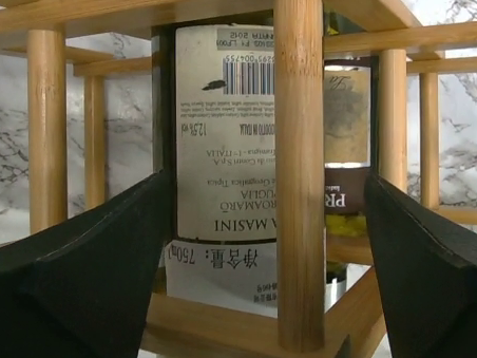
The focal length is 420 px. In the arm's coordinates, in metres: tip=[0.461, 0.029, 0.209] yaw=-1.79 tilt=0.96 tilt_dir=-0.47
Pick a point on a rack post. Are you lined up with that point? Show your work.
Rack post: pixel (299, 148)
Where the gripper would land if it went straight down: (266, 184)
Gap right in the image ≈ -0.004 m
Gap up in the image ≈ 0.013 m
Image right, in the arm's axes = (cos(yaw), sin(yaw)) = (cos(-1.79), sin(-1.79)) = (-0.217, -0.976)
Image up, in the arm's axes = (-sin(yaw), cos(yaw)) = (0.976, -0.217)
Move = gap right · image right + gap up · image up = -0.004 · (-0.217, -0.976) + 0.013 · (0.976, -0.217) = (0.014, 0.001) m
Goal = tip + move = (0.461, 0.029) + (0.014, 0.001) = (0.475, 0.030) m
Length of the move = √(0.014² + 0.001²) = 0.014 m
Lined up (within 0.02 m)? 0.014 < 0.02, so yes
